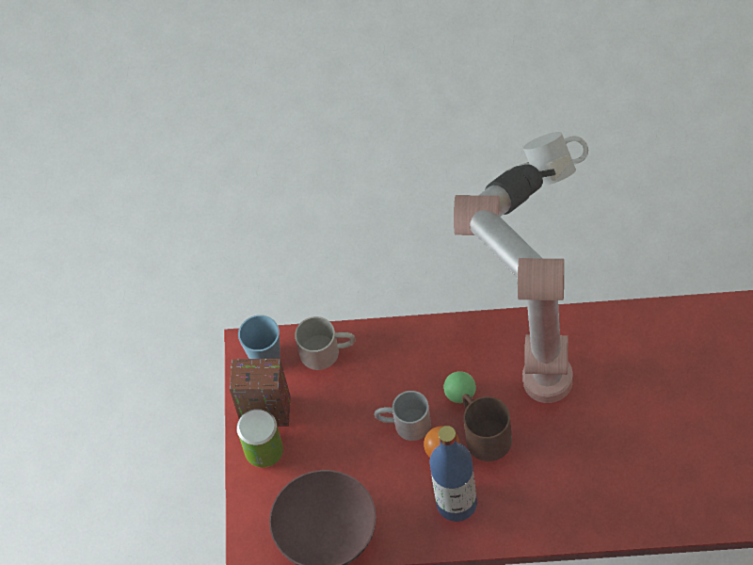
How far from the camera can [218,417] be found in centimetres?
548.2

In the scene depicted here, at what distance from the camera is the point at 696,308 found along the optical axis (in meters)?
4.60

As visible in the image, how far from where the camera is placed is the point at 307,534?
4.43 metres

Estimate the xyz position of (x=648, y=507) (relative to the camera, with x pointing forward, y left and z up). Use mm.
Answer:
(4406, -502, -415)

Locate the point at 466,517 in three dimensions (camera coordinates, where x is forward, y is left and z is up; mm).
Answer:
(4419, -167, -435)

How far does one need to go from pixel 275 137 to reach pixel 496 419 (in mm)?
1544

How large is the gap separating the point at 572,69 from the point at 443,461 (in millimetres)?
1860

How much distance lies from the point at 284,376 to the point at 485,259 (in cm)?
122.5

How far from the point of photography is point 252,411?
4449 mm

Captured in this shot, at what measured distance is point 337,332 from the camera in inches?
179.73

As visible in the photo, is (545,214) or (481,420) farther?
(545,214)

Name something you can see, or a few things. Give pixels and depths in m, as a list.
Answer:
- mug (319, 343): 4.627 m

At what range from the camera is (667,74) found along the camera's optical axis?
5.83 meters

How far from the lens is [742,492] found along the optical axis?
440.3 centimetres

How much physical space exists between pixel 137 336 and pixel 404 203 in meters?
0.71

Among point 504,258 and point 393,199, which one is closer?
point 504,258

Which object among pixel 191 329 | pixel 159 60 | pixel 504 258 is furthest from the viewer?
pixel 159 60

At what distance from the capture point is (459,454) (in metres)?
4.24
